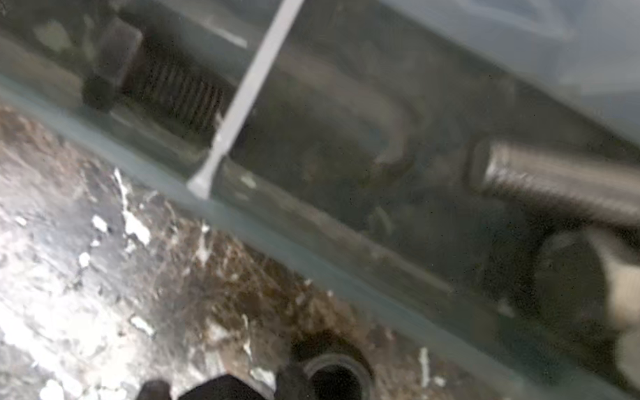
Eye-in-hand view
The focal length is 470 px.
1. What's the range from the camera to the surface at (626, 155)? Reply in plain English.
About 15.2 centimeters from the camera.
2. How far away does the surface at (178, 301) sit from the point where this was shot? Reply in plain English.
Somewhere near 13.4 centimeters.
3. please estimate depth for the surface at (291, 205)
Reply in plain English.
Approximately 13.5 centimeters.
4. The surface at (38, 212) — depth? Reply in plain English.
Looks like 12.3 centimeters.
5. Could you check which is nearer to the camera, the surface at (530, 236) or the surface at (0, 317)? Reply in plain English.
The surface at (0, 317).
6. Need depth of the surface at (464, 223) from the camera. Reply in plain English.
14.5 centimeters from the camera.
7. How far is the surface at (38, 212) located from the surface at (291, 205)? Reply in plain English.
Around 7.2 centimeters.
